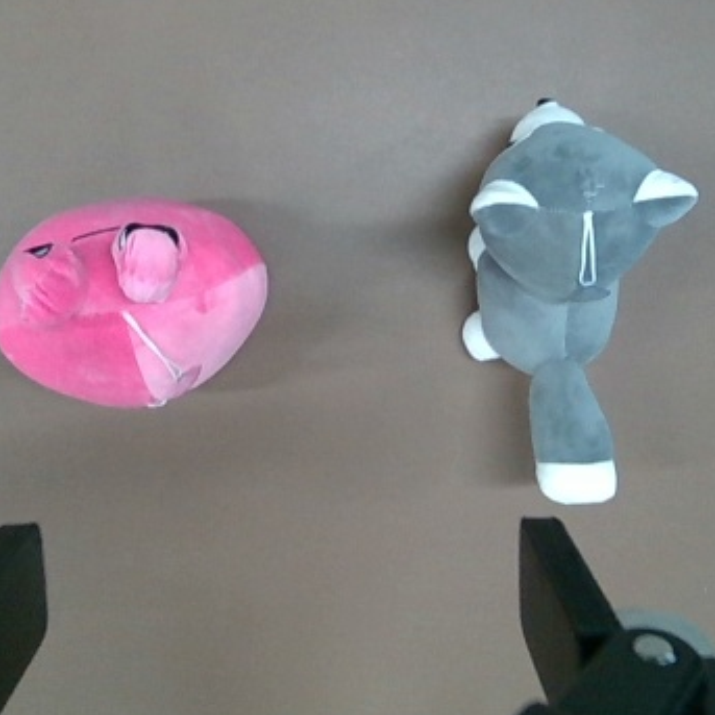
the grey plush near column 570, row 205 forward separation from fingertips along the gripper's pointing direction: 33.5 cm
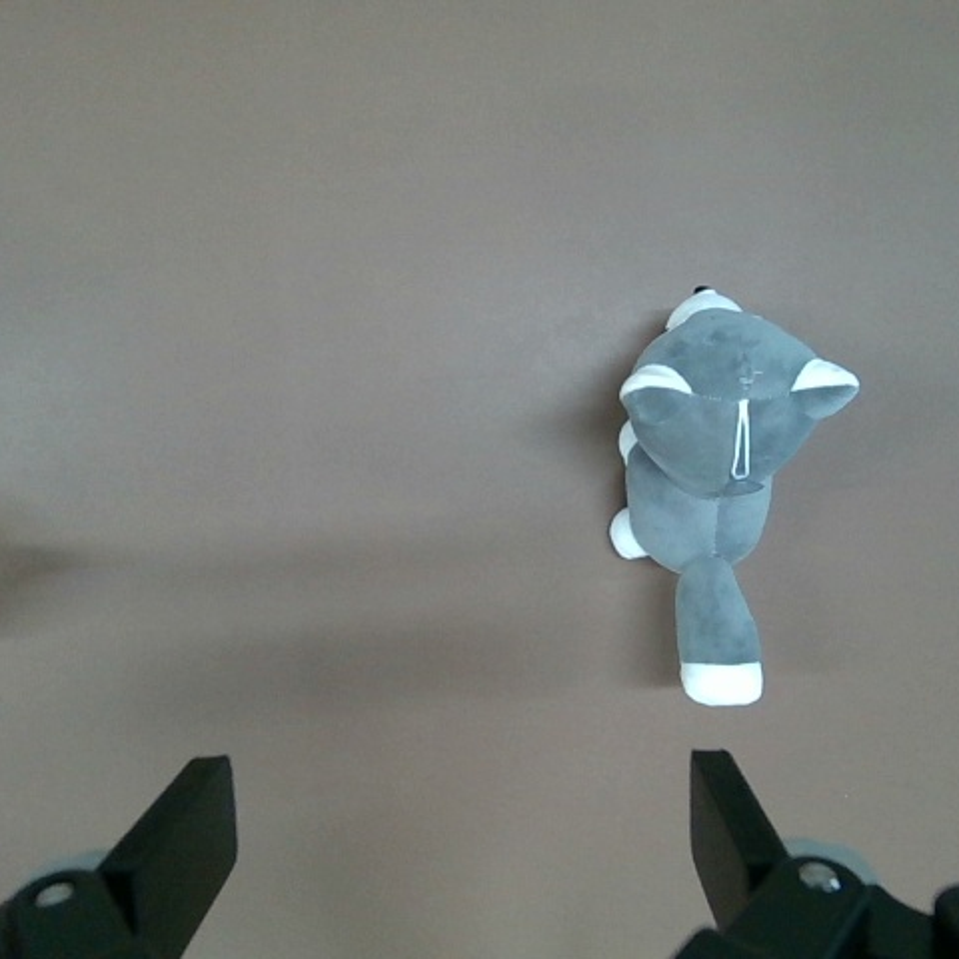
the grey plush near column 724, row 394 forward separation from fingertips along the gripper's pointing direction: 29.3 cm
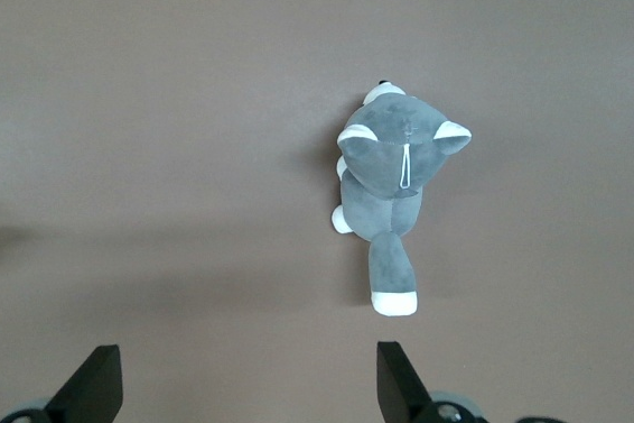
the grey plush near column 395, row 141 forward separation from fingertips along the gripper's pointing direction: 29.3 cm
